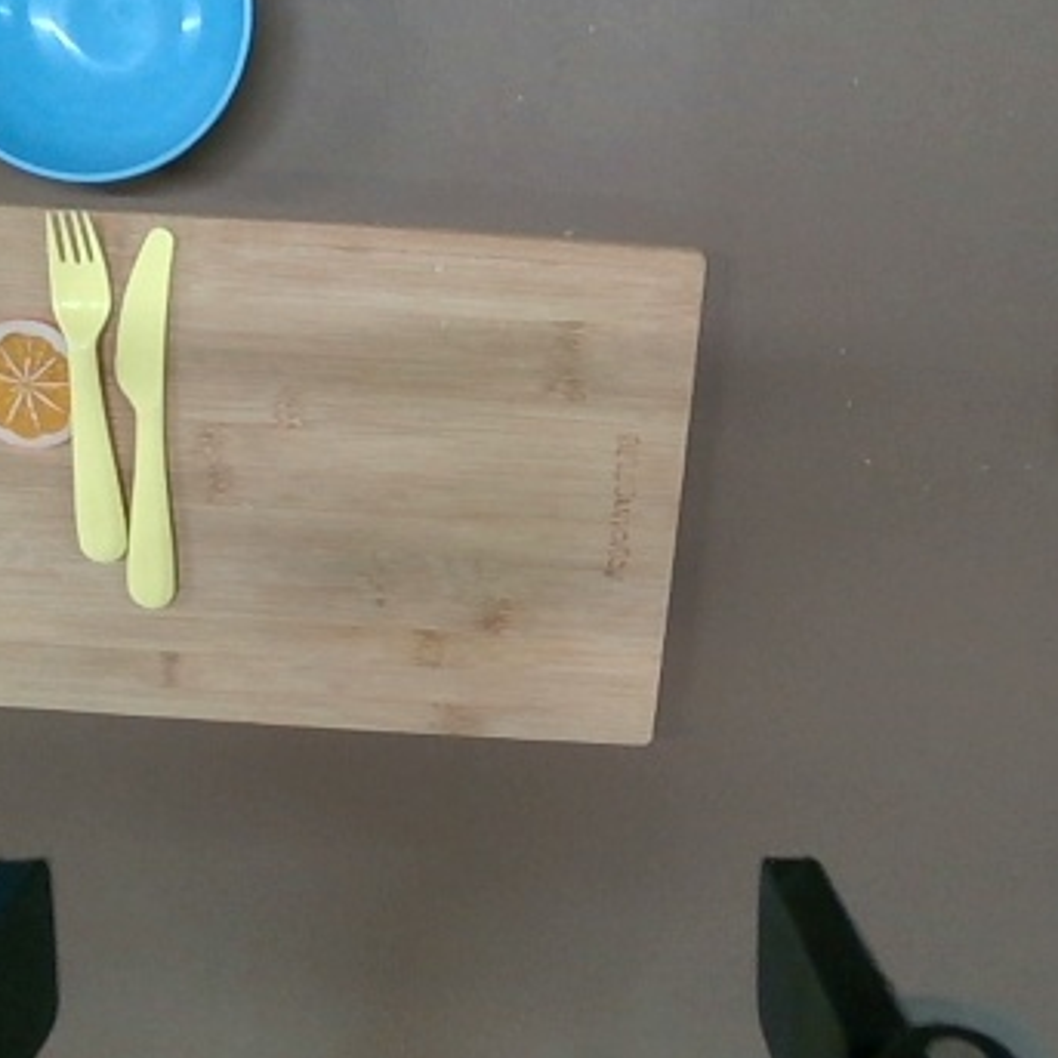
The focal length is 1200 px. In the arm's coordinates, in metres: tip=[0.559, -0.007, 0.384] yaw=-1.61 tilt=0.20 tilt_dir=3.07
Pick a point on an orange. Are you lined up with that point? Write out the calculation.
Orange: pixel (20, 371)
Where the gripper would land: (466, 334)
Error right in the picture ≈ -0.195 m
Error up in the picture ≈ -0.012 m
Picture right, in the arm's axes = (cos(yaw), sin(yaw)) = (cos(-1.61), sin(-1.61)) = (-0.039, -0.999)
Picture up, in the arm's axes = (-sin(yaw), cos(yaw)) = (0.999, -0.039)
Move = error right × picture right + error up × picture up = -0.195 × (-0.039, -0.999) + (-0.012) × (0.999, -0.039) = (-0.004, 0.195) m
Target = tip + move = (0.559, -0.007) + (-0.004, 0.195) = (0.555, 0.188) m
Length of the move = √((-0.004)² + 0.195²) = 0.195 m
Lined up (within 0.02 m)? 0.195 ≥ 0.02, so no
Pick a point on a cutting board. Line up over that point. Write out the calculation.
Cutting board: pixel (430, 427)
Where the gripper would land: (466, 334)
Error right in the picture ≈ -0.016 m
Error up in the picture ≈ -0.041 m
Picture right, in the arm's axes = (cos(yaw), sin(yaw)) = (cos(-1.61), sin(-1.61)) = (-0.039, -0.999)
Picture up, in the arm's axes = (-sin(yaw), cos(yaw)) = (0.999, -0.039)
Move = error right × picture right + error up × picture up = -0.016 × (-0.039, -0.999) + (-0.041) × (0.999, -0.039) = (-0.040, 0.018) m
Target = tip + move = (0.559, -0.007) + (-0.040, 0.018) = (0.519, 0.011) m
Length of the move = √((-0.040)² + 0.018²) = 0.044 m
Lined up before the move (within 0.02 m)? 0.044 ≥ 0.02, so no
